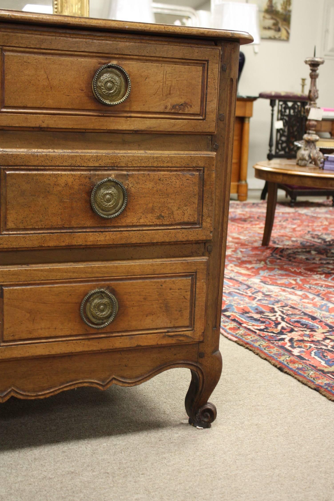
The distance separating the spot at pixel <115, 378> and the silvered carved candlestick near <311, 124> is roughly 7.1 feet.
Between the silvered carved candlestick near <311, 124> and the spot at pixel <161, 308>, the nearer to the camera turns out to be the spot at pixel <161, 308>.
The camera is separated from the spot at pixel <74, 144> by 9.1 feet.
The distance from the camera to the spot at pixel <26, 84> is 9.0 feet.
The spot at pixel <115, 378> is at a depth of 9.5 feet.
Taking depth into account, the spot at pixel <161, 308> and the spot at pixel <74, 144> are 2.1 feet apart.
